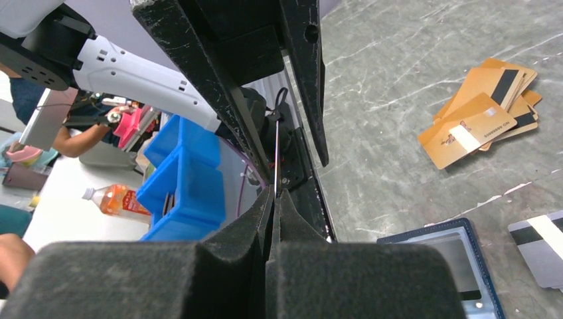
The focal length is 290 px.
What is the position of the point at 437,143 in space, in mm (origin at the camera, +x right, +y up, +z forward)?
(176, 17, 333)

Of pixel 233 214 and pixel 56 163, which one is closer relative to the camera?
pixel 233 214

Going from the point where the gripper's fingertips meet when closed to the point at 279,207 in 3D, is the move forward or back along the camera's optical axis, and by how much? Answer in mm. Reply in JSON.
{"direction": "back", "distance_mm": 37}

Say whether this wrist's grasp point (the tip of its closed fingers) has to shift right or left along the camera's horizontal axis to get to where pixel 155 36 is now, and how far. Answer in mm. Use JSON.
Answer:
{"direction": "left", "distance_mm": 56}

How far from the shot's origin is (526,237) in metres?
0.250

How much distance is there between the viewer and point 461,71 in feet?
1.184

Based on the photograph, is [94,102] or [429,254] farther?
[94,102]

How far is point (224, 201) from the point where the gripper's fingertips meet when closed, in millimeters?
489

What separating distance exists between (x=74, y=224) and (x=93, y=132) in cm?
123.6

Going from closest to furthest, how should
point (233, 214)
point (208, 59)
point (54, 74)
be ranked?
point (208, 59) → point (54, 74) → point (233, 214)

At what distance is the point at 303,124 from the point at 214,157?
0.247m

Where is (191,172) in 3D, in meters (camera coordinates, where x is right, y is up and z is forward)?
(-0.193, -0.029, 0.585)

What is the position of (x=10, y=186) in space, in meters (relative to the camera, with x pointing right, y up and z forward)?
(-2.230, -0.228, 2.305)

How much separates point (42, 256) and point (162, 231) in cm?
57.4

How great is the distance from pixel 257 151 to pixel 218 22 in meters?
0.075

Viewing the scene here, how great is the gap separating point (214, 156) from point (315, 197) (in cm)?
32.1

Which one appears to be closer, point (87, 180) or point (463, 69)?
point (463, 69)

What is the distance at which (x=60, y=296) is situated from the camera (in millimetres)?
29

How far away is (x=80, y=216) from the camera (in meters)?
2.217

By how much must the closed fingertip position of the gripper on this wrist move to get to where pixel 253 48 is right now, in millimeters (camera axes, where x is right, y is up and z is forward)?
(-14, 86, 26)

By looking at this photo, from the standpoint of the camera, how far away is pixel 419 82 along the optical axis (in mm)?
398

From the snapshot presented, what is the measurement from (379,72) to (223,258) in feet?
1.535

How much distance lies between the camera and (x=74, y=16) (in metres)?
0.363

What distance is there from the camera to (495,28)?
35.1cm

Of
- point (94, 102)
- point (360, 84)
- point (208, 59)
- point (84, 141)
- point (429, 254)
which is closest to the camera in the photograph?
point (429, 254)

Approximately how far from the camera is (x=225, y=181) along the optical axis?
2.119 feet

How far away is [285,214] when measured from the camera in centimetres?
10.3
